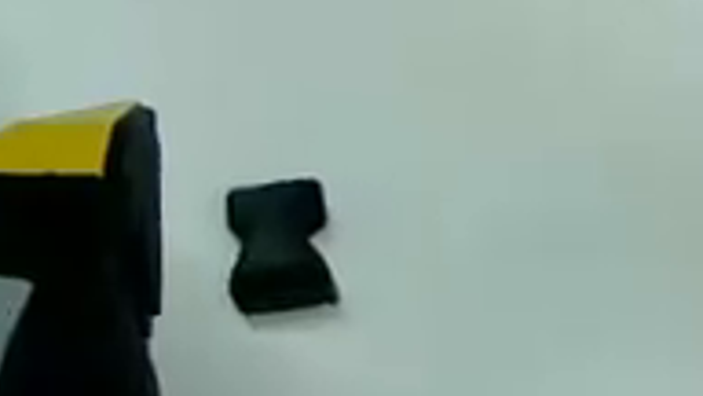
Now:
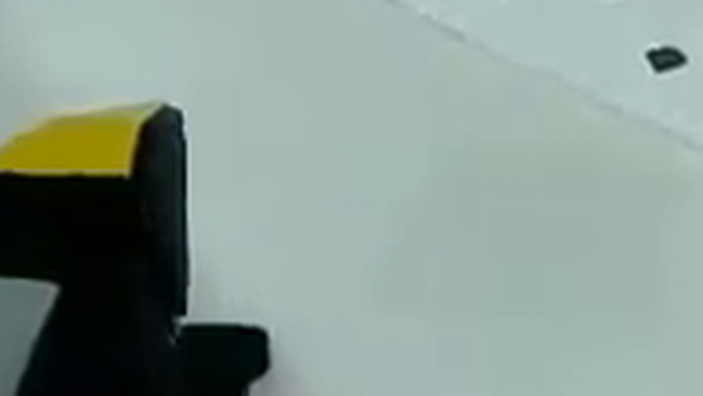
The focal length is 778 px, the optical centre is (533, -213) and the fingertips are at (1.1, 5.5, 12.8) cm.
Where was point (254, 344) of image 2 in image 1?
[312, 196]
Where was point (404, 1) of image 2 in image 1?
out of view
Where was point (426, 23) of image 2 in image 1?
out of view
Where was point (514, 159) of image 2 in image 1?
[528, 12]
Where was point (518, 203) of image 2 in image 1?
[536, 48]
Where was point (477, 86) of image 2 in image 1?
out of view
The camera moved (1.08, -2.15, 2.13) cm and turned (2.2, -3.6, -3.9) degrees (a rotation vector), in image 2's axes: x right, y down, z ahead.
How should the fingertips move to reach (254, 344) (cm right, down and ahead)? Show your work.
In image 1: (312, 196)
Lens distortion: too large to triangulate
Depth ~ 10.9 cm
Right of the camera ~ -5.1 cm
Down from the camera ~ 10.2 cm
From the fingertips = (right, down, depth) - fingertips = (-5.1, 10.2, 10.9) - (1.1, 5.5, 12.8) = (-6.2, 4.7, -1.9) cm
Between the fingers? no
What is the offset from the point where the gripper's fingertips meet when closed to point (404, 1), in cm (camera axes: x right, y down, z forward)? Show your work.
In image 1: out of view, so can't triangulate
Depth ~ 22.1 cm
Right of the camera ~ -3.8 cm
Down from the camera ~ 6.3 cm
From the fingertips = (right, down, depth) - fingertips = (-3.8, 6.3, 22.1) - (1.1, 5.5, 12.8) = (-4.9, 0.8, 9.3) cm
Between the fingers? no
